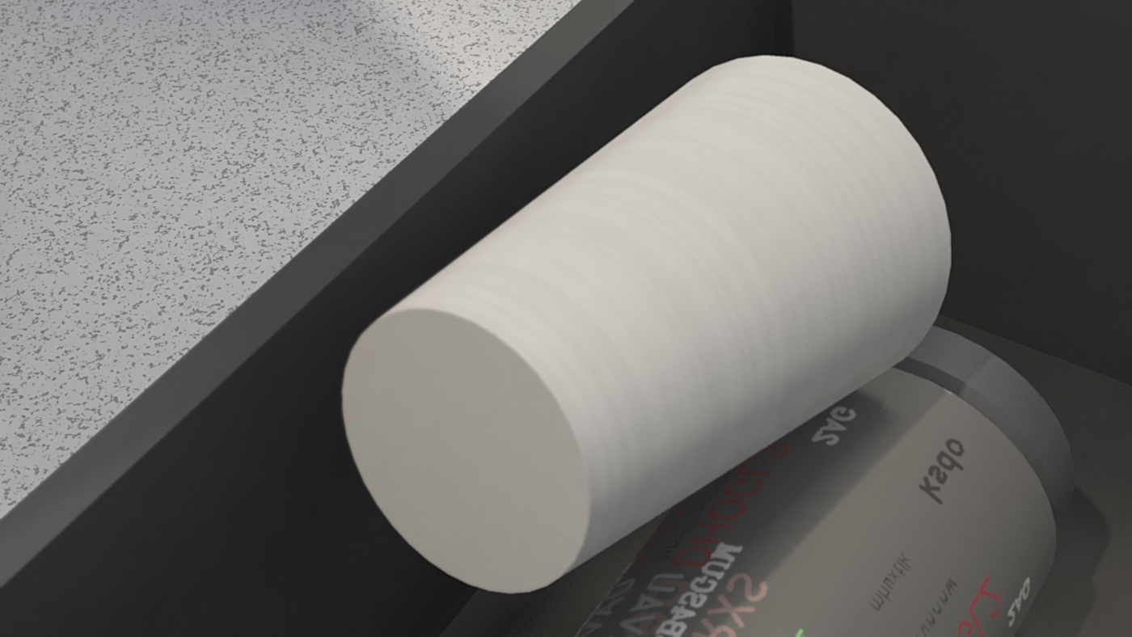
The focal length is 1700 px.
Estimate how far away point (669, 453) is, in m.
0.255
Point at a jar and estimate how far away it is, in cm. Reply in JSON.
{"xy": [868, 516], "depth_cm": 30.9}
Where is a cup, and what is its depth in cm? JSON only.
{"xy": [649, 322], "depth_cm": 25.3}
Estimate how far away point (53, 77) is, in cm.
54.6
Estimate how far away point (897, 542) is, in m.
0.307
